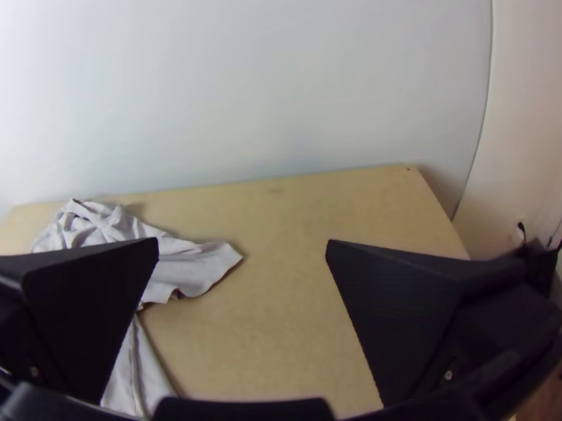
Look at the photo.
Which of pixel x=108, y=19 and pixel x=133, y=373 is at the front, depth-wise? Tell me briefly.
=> Of pixel x=133, y=373 and pixel x=108, y=19, the one nearer the lens is pixel x=133, y=373.
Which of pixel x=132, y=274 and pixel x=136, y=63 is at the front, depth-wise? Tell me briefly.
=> Of pixel x=136, y=63 and pixel x=132, y=274, the one nearer the lens is pixel x=132, y=274.
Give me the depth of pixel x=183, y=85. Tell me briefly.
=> The distance between the lens and pixel x=183, y=85 is 0.437 m.
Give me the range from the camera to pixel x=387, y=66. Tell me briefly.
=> Pixel x=387, y=66 has a depth from the camera of 0.442 m.
